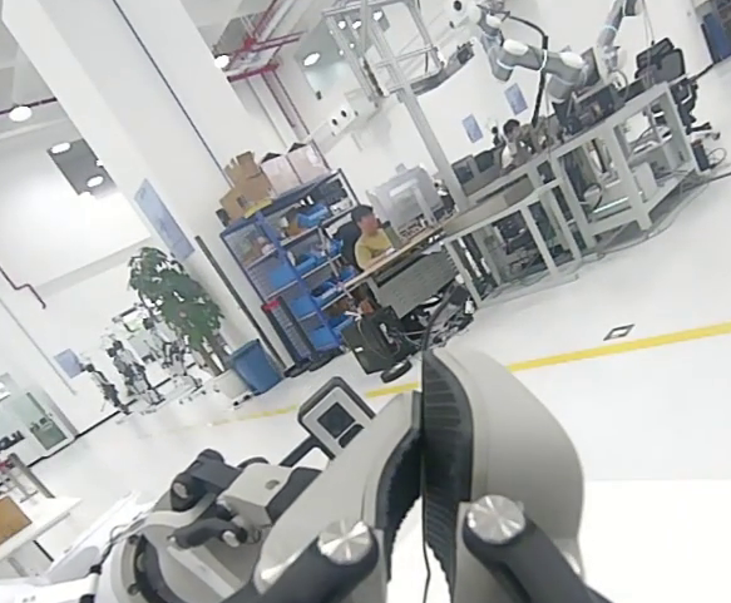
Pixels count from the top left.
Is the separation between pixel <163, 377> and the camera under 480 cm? no
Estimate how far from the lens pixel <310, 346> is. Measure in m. Its depth is about 5.203 m.
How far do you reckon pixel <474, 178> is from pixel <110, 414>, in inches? Straight line: 199.0 in.
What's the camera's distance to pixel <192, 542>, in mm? About 230 mm.
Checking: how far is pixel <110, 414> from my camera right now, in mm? About 6730 mm.
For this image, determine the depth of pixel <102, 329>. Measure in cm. Looks like 697.5 cm.
